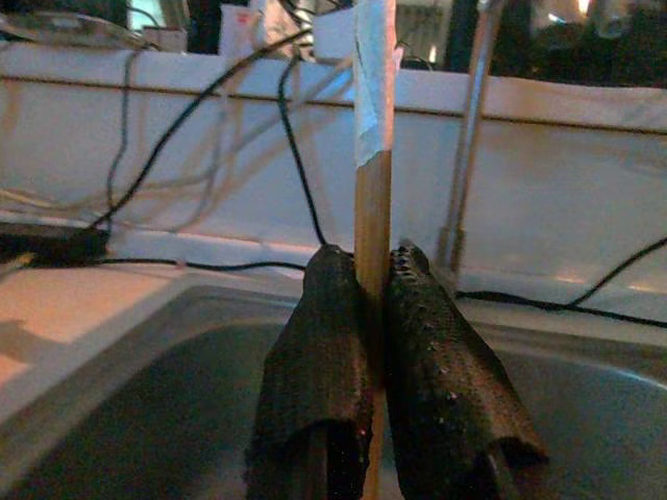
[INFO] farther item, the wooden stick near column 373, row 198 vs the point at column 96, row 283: the point at column 96, row 283
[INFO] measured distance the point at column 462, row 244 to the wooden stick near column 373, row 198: 356mm
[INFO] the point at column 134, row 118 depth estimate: 466mm
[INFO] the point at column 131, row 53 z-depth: 440mm
